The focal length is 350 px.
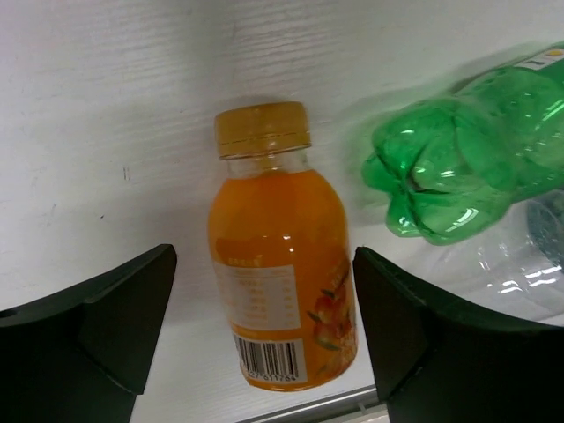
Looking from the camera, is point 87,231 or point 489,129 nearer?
point 489,129

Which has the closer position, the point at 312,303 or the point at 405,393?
the point at 405,393

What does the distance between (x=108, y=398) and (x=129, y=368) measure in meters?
0.012

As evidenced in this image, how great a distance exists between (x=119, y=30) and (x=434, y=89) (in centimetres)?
14.9

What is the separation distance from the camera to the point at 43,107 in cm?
14.7

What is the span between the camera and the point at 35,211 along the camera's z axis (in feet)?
0.540

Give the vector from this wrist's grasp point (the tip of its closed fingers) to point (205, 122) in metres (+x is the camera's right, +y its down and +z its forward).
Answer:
(-0.027, -0.060, 0.012)

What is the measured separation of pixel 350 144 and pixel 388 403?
0.394 ft

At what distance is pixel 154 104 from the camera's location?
154 millimetres

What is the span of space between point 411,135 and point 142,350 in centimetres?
12.5

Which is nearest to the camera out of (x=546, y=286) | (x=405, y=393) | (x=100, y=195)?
(x=405, y=393)

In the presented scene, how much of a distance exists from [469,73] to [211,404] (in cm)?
26.0

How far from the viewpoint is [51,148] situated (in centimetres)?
15.4

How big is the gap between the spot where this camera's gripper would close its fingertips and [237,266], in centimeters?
1.9

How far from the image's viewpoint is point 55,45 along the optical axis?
0.453 ft

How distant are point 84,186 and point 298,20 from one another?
12.4 centimetres

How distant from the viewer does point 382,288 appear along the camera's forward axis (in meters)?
0.107

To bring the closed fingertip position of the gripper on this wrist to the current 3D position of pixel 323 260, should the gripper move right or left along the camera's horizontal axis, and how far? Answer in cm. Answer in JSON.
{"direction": "right", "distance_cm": 2.4}

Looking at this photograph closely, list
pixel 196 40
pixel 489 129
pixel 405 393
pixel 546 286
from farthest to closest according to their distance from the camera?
pixel 546 286 > pixel 196 40 > pixel 489 129 > pixel 405 393

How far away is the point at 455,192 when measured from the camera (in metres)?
0.130

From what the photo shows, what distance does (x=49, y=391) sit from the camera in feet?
0.231

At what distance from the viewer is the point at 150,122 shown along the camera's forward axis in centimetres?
15.7

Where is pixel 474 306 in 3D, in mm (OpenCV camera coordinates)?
(47, 22, 82)

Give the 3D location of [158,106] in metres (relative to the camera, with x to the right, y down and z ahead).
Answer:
(-0.053, -0.049, 0.155)

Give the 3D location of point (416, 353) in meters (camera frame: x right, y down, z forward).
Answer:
(0.034, 0.033, 0.082)

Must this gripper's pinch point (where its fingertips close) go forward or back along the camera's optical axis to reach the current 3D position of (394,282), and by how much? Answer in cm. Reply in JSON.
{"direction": "back", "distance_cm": 5.0}

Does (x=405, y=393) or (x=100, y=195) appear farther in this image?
(x=100, y=195)
